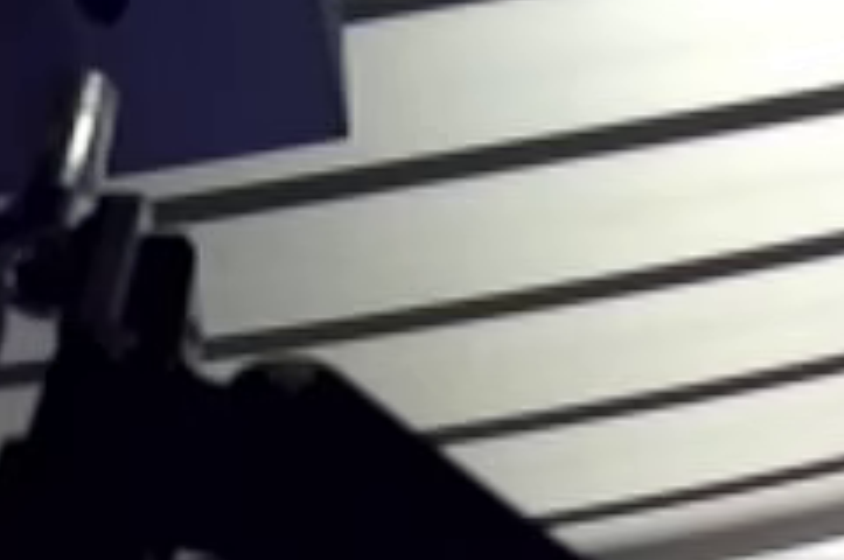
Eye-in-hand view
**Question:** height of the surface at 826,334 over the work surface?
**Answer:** 0.0 cm

